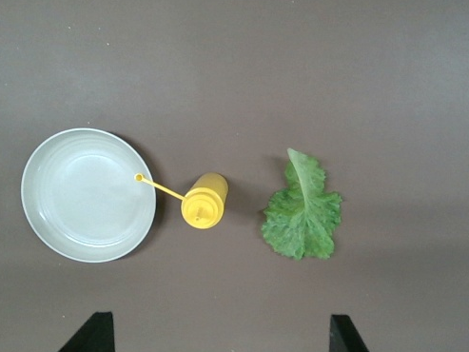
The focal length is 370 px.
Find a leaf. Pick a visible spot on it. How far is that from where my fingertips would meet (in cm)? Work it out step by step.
Where the fingertips would meet: pixel (225, 323), depth ≈ 16.4 cm
Leaf: pixel (302, 213), depth ≈ 52.9 cm
Forward = object depth - fingertip depth = 52.9 - 16.4 = 36.5 cm
Right of the fingertips ≈ 8.7 cm
Down from the fingertips ≈ -2.4 cm
Total distance = sqrt(forward^2 + right^2 + down^2) = sqrt(36.5^2 + 8.7^2 + (-2.4)^2) = 37.6 cm
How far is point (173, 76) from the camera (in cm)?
52.5
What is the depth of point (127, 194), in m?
0.548
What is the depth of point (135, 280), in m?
0.575
